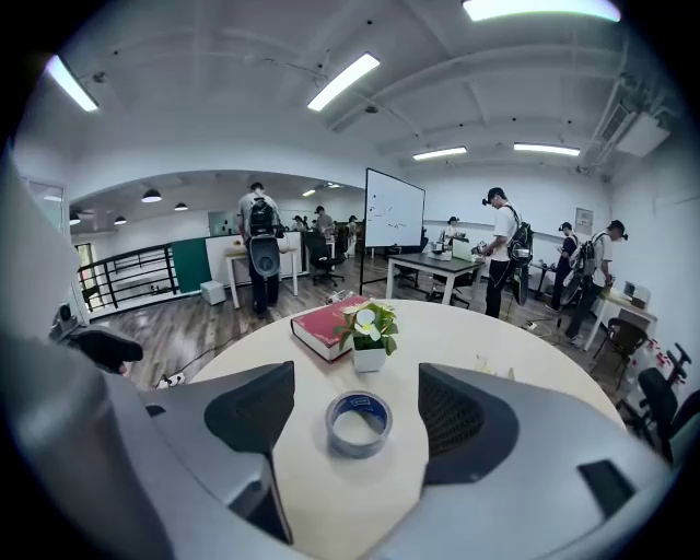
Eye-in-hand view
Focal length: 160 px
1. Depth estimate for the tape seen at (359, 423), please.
About 22.1 centimetres from the camera.
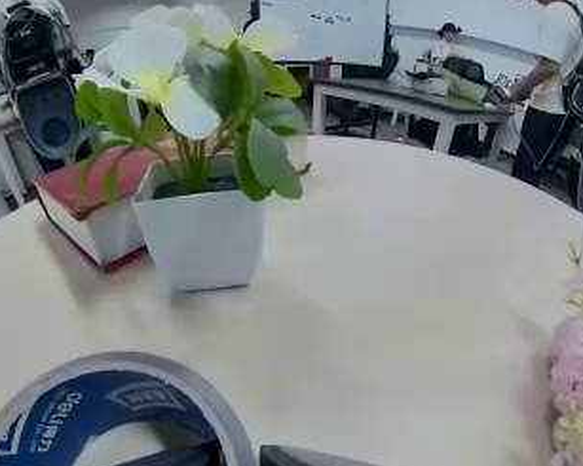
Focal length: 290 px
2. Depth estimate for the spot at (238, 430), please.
About 7.7 centimetres from the camera.
